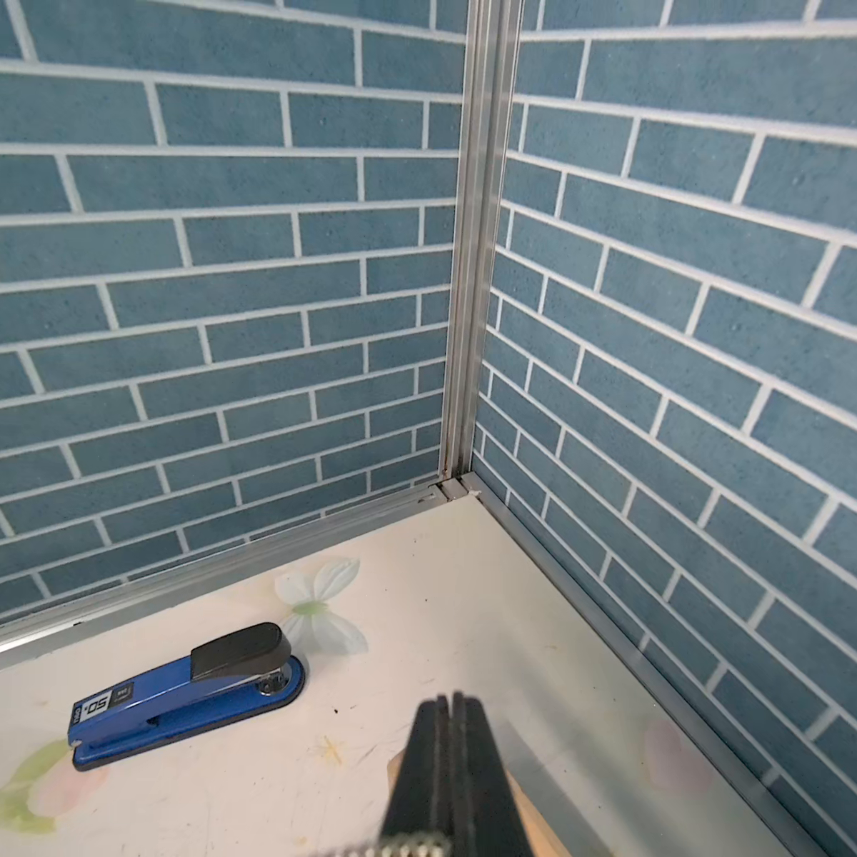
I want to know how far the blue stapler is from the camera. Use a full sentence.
From where the picture was taken, the blue stapler is about 35.4 cm away.
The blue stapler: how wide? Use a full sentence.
The physical width of the blue stapler comes out to 5.5 cm.
